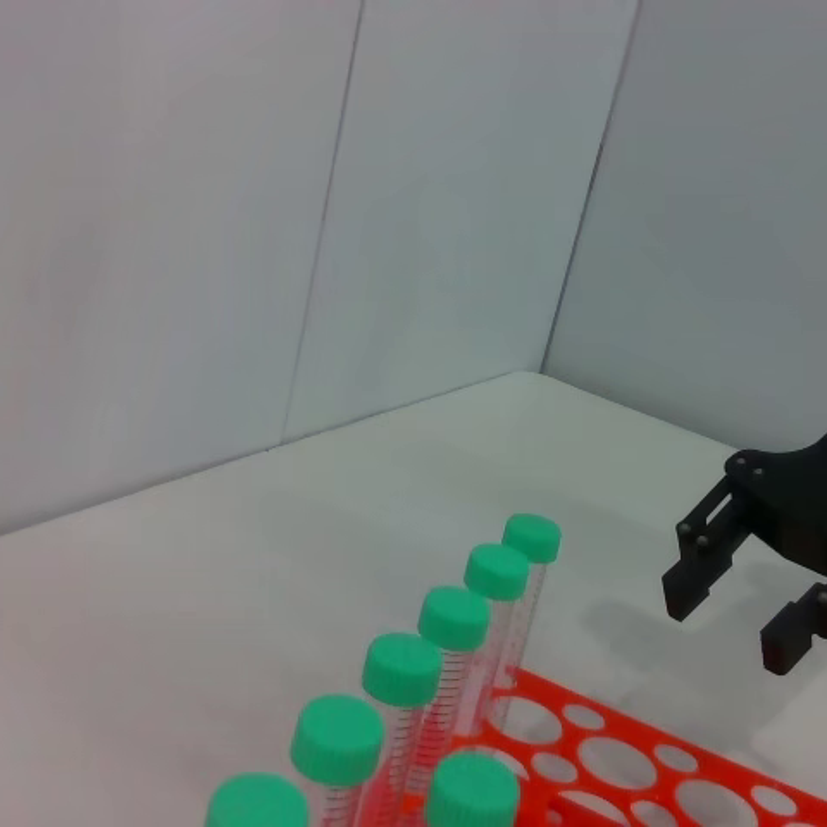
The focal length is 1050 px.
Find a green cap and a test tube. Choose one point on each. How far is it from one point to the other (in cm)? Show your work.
Green cap: pixel (340, 733), depth ≈ 25.1 cm
Test tube: pixel (402, 671), depth ≈ 28.3 cm
Offset in the image plane ≈ 1.4 cm
Depth offset = 28.3 - 25.1 = 3.2 cm
Total distance = sqrt(offset in the image plane^2 + depth offset^2) = sqrt(1.4^2 + 3.2^2) = 3.5 cm
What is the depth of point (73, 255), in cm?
48.9
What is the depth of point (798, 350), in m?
0.906
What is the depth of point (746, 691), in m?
0.538
